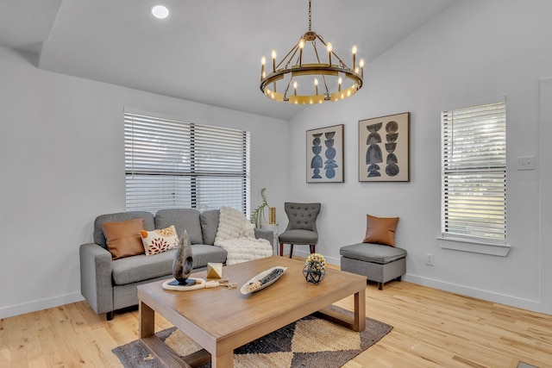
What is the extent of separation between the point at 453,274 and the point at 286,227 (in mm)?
2611

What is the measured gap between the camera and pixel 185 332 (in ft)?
5.74

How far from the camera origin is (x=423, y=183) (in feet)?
12.4

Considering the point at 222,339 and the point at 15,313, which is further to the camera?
the point at 15,313

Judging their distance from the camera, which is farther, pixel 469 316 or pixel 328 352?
pixel 469 316

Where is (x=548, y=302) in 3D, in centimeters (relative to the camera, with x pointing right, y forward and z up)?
(259, 291, -113)

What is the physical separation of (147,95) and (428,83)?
137 inches

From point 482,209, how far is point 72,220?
14.6 ft

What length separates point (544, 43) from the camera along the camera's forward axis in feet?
9.66

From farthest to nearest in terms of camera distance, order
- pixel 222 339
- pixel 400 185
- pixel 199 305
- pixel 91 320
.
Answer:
pixel 400 185, pixel 91 320, pixel 199 305, pixel 222 339

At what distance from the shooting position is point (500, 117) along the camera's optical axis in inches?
127

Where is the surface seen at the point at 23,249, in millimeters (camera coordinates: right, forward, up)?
(-2471, 2996, -642)

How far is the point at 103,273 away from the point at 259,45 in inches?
113

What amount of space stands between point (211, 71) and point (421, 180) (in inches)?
115

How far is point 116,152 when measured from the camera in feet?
11.8

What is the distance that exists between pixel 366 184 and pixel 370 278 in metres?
1.37

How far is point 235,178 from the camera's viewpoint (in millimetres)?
4859

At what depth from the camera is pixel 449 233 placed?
3.59 metres

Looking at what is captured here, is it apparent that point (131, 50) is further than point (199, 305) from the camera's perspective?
Yes

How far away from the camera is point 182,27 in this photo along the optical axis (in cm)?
302

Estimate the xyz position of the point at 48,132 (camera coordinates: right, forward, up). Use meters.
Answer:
(-2.33, 3.14, 0.53)

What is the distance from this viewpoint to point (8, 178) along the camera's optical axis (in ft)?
9.53

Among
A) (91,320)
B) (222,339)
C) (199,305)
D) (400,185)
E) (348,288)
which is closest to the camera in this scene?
(222,339)
